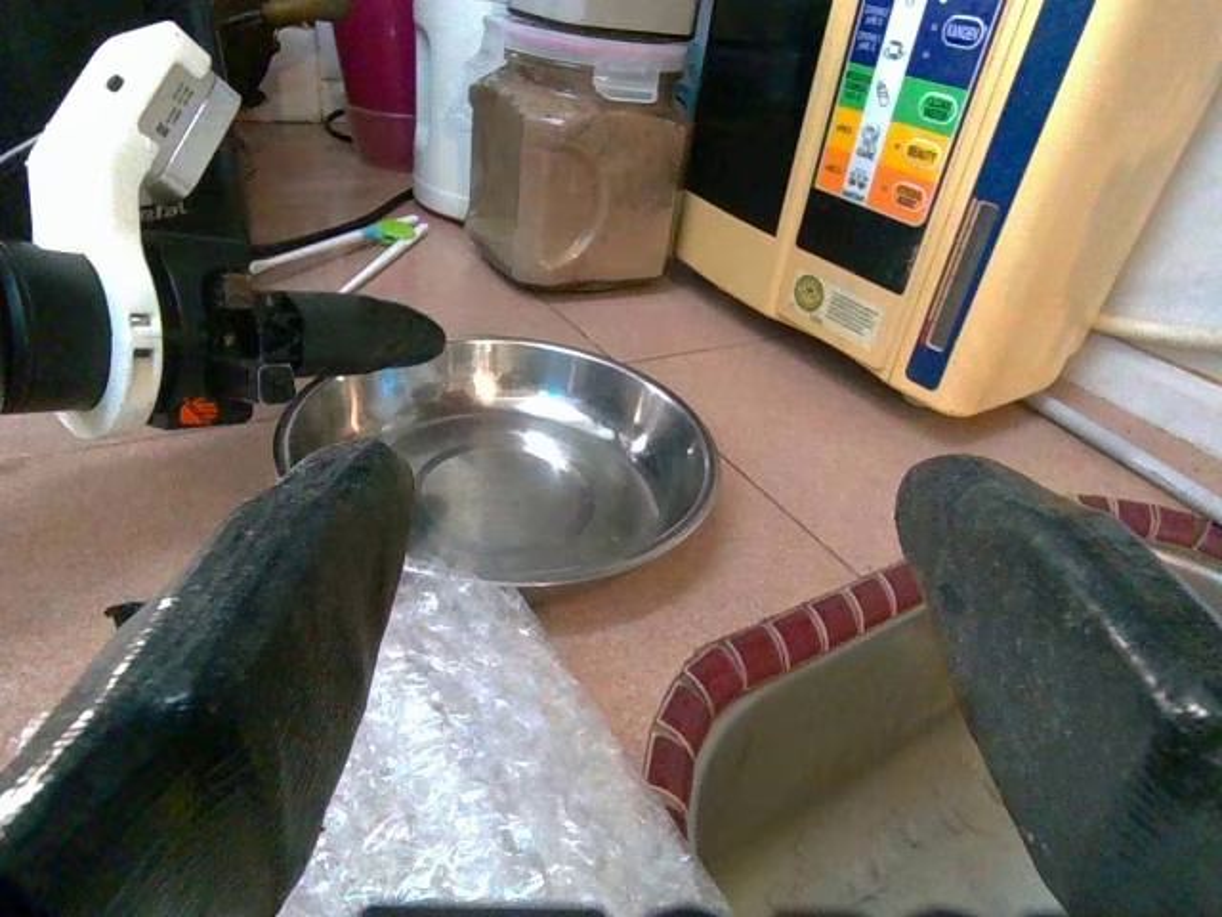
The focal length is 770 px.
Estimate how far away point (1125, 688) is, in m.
0.06
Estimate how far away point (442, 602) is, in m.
0.21
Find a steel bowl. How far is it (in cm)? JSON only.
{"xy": [562, 469], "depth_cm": 32.6}
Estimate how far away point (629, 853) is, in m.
0.16
